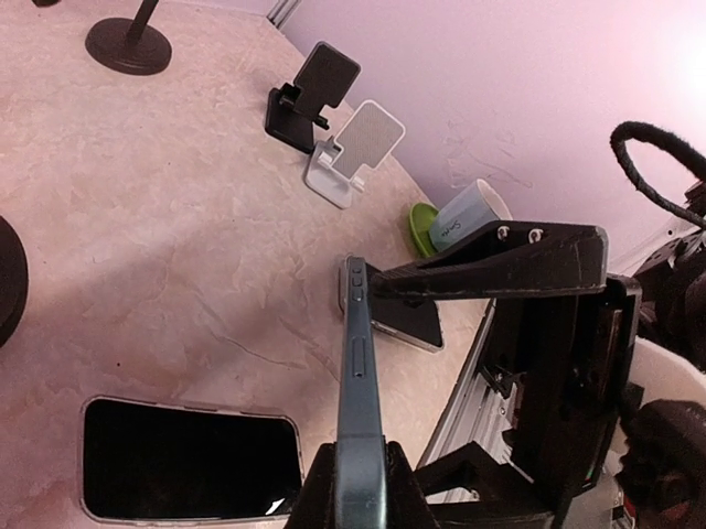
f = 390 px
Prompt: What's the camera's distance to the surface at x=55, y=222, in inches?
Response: 9 inches.

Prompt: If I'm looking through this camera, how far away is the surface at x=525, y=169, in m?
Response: 0.65 meters.

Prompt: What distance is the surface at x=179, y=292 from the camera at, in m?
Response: 0.27 meters.

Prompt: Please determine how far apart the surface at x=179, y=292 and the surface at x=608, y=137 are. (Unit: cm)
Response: 68 centimeters.

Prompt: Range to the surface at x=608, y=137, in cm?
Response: 55 centimeters.

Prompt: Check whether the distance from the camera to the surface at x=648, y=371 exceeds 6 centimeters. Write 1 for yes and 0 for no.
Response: 1

